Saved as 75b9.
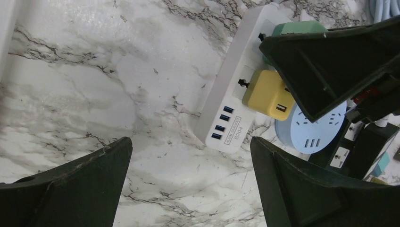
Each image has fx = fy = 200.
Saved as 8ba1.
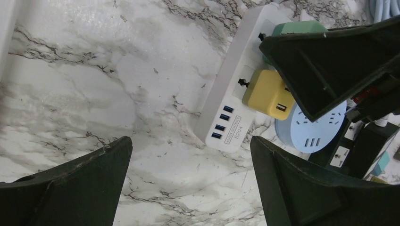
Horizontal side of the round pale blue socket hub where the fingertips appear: left
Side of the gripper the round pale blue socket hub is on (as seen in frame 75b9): right
